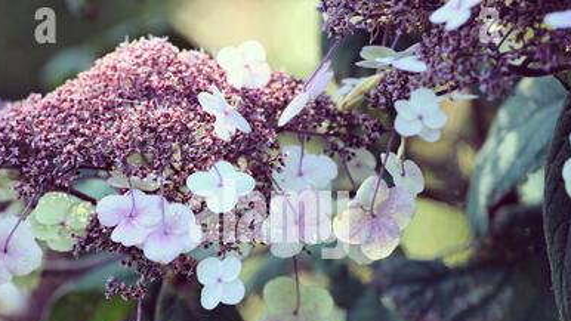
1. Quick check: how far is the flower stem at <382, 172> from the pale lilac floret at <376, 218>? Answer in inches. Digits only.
0.6
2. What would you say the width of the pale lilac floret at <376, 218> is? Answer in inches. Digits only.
1.0
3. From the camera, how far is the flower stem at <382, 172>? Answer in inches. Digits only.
22.1
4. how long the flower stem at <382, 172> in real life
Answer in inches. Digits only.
1.2
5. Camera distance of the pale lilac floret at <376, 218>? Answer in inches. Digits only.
22.2
